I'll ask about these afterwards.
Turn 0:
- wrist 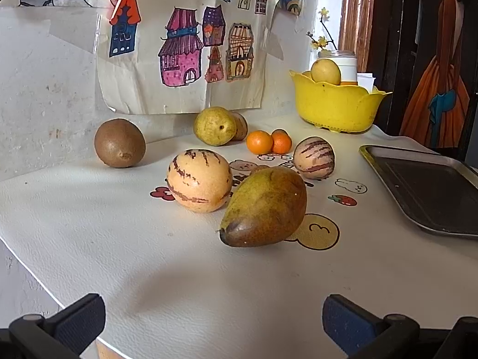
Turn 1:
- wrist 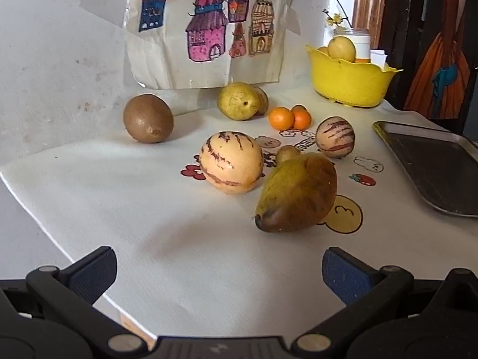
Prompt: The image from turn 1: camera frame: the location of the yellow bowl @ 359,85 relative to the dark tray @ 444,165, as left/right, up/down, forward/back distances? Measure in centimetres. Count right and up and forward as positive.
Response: (-6, 16, 19)

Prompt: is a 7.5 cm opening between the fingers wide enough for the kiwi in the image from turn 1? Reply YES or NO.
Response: YES

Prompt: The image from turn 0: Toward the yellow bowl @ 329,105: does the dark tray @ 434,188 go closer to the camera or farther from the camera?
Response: farther

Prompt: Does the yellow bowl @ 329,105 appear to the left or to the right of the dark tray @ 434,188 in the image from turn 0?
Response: left

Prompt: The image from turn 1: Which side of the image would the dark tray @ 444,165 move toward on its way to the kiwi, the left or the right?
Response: left

